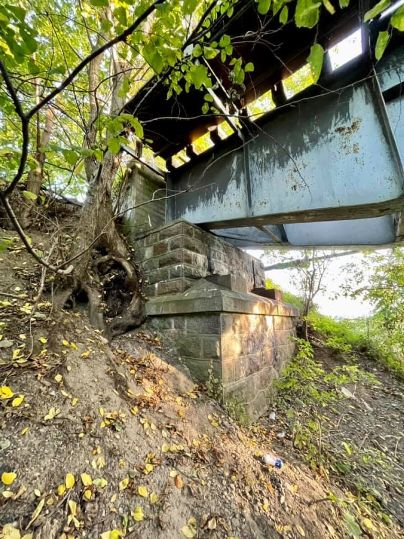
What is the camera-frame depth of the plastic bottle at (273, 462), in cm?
178.4
